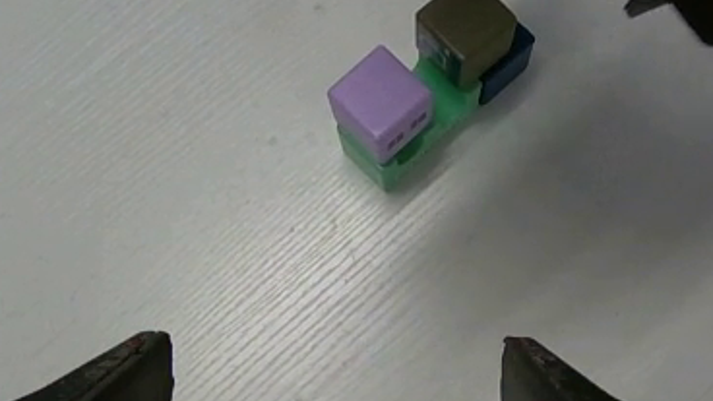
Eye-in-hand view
The purple cube at pixel (380, 103) is not as close as the blue cube at pixel (514, 64) to which side edge of the photo, right or left?
1: right
2: left
1
If I nudge the purple cube at pixel (380, 103) away from the blue cube at pixel (514, 64), which way does it travel in the photo, right or left?
1: right
2: left
2
For the grey-brown cube at pixel (465, 28) to come early in a sideways sweep across the picture, which side should the sweep start on, left or right?
1: right
2: left
1
If the image were mistakenly rotated a full 360 degrees, which side of centre would the grey-brown cube at pixel (465, 28) land on, right or left?
1: left
2: right
2
